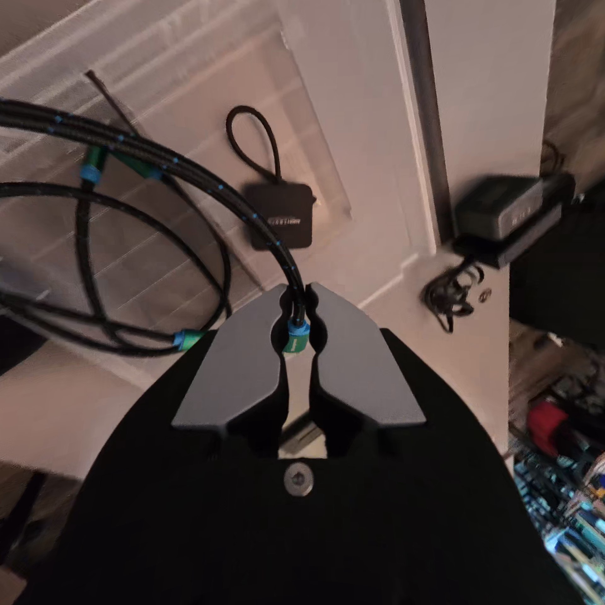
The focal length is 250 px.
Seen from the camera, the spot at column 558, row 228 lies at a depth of 19.9 in.
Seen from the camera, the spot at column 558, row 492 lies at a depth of 151.6 in.
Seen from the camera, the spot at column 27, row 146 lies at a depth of 5.7 in.
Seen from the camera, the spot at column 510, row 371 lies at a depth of 97.5 in.
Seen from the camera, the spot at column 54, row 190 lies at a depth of 5.7 in.
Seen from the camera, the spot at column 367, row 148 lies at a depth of 10.3 in.
